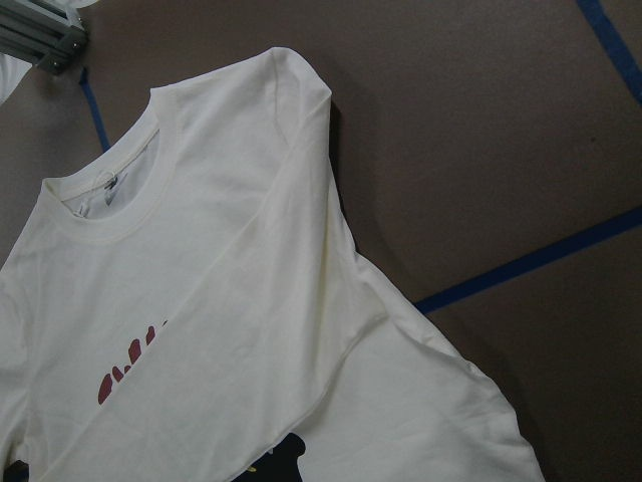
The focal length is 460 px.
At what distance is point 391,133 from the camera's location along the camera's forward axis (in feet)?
1.092

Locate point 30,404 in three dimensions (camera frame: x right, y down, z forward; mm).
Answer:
(-314, 178, 498)

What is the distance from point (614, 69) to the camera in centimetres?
27.3

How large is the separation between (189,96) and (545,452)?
386mm

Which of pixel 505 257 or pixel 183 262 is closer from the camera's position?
pixel 505 257

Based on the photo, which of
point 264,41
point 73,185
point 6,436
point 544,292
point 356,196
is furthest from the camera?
point 6,436

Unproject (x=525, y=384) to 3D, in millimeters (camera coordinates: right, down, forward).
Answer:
(126, 90, 287)

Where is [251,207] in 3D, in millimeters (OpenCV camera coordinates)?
(-59, -26, 383)

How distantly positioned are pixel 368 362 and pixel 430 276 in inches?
2.93

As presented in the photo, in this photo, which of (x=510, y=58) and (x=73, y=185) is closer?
(x=510, y=58)

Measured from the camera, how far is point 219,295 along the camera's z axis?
1.280 ft

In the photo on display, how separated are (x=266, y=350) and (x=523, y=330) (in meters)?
0.186

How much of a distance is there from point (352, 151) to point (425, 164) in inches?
2.24

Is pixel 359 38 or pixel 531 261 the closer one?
pixel 531 261

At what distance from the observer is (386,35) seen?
1.105 feet

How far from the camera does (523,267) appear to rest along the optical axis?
291mm

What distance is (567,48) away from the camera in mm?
284

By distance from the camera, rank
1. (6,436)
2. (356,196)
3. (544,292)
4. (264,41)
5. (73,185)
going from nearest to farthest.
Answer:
(544,292) < (356,196) < (264,41) < (73,185) < (6,436)

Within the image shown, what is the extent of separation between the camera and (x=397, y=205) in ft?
1.080

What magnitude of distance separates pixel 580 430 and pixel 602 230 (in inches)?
4.68

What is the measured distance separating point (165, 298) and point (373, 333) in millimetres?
202

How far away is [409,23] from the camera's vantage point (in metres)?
0.329

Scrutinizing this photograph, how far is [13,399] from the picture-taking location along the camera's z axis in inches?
20.19
